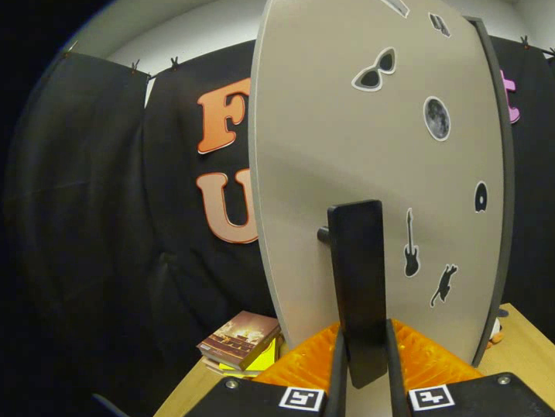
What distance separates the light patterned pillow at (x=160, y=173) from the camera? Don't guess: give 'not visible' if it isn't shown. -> not visible
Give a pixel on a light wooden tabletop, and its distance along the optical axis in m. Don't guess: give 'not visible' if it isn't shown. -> (x=541, y=370), 0.242 metres
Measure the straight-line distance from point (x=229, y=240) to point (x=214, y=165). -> ~0.309 metres
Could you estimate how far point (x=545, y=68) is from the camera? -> ~0.451 metres
